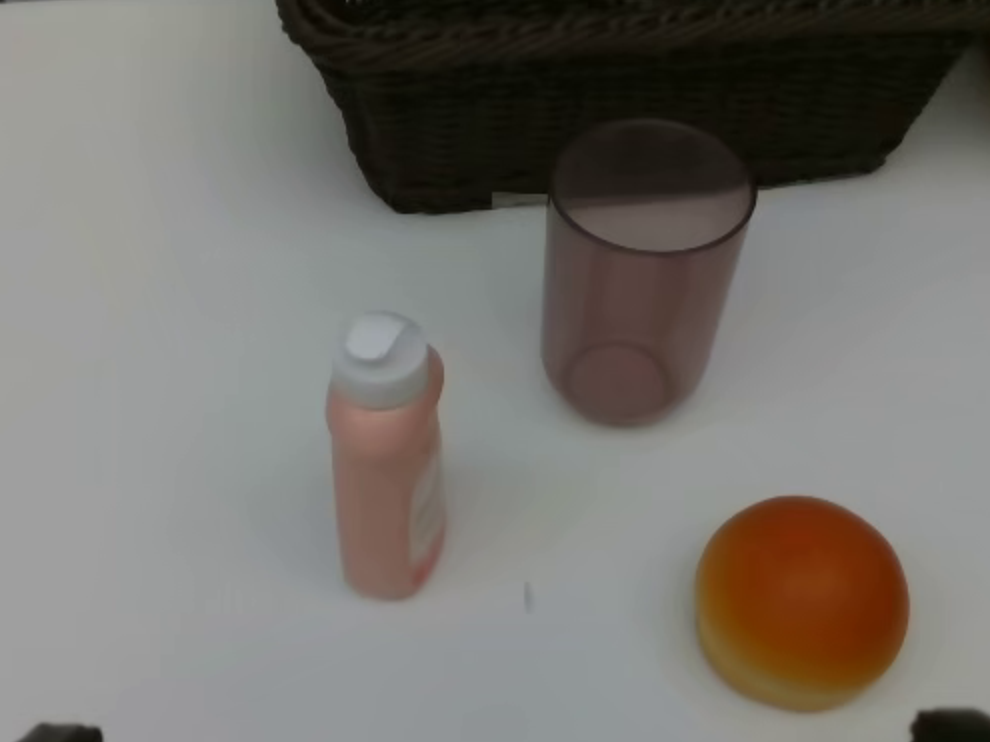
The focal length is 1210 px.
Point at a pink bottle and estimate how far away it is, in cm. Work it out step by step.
Position in the image: (387, 465)
Opposite edges: (333, 456), (441, 455)
Span in the image = √((441 − 333)² + (456 − 455)²) = 108 px
True span ≈ 3.4 cm
Distance from the camera = focal length × true span / span in the image = 1210 × 3.4 / 108 = 38.1 cm
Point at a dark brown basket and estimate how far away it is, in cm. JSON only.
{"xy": [619, 95], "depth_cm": 48.4}
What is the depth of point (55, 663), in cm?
40.1
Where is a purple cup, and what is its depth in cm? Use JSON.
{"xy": [643, 277], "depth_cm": 38.7}
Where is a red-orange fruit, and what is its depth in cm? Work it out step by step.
Position in the image: (803, 601)
Opposite edges: (695, 604), (909, 604)
Span in the image = 909 − 695 = 214 px
True span ≈ 6.5 cm
Distance from the camera = focal length × true span / span in the image = 1210 × 6.5 / 214 = 36.8 cm
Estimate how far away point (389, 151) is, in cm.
49.8
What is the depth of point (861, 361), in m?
0.491
